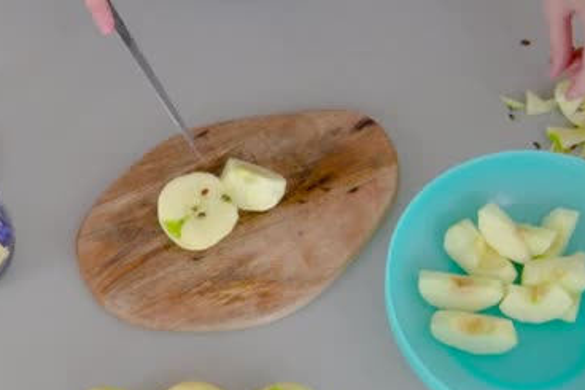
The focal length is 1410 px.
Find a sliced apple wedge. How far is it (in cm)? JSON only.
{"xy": [474, 331], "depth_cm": 102.0}
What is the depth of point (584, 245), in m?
1.076
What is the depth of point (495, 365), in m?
1.038
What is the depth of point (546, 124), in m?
1.138
